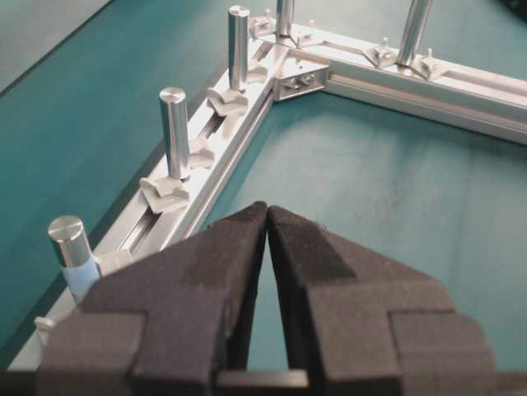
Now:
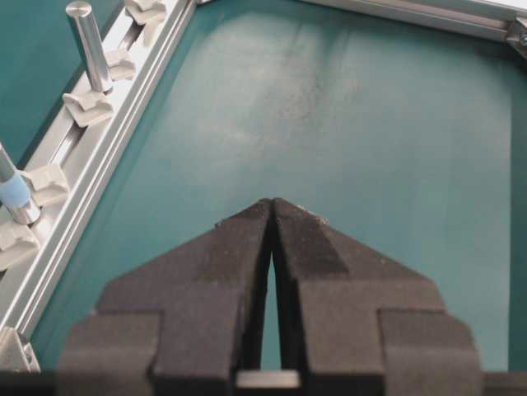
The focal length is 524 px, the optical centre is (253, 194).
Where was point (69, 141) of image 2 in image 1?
[140, 227]
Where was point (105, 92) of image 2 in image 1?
[183, 180]
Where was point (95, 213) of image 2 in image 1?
hidden
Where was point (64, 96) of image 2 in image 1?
[141, 180]
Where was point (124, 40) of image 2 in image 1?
[203, 130]
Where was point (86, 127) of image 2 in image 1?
[159, 214]
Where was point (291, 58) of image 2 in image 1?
[368, 160]
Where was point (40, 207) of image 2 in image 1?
hidden
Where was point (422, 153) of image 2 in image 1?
[512, 271]
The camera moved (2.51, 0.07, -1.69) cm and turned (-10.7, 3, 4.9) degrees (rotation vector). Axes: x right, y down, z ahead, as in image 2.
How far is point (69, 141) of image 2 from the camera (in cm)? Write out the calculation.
Match in image 1: (140, 227)
Lens distortion: small
With the camera's turn undone = (140, 227) rotated by (10.7, -3, -4.9) degrees = (109, 140)
Disparity in x = 109 - 69 = 40 px
Pixels from centre = 109 - 253 = -144 px
Depth = (focal length × move right - pixels from centre × move ahead) / disparity = (524 × 2.51 - (-144) × (-1.69)) / 40 = (1315.24 - 243.36) / 40 = 1071.88 / 40 = 26.8 cm
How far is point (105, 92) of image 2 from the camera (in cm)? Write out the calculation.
Match in image 1: (183, 180)
Lens distortion: small
With the camera's turn undone = (183, 180) rotated by (10.7, -3, -4.9) degrees = (148, 87)
Disparity in x = 148 - 105 = 43 px
Pixels from centre = 148 - 253 = -105 px
Depth = (focal length × move right - pixels from centre × move ahead) / disparity = (524 × 2.51 - (-105) × (-1.69)) / 43 = (1315.24 - 177.45) / 43 = 1137.79 / 43 = 26.5 cm
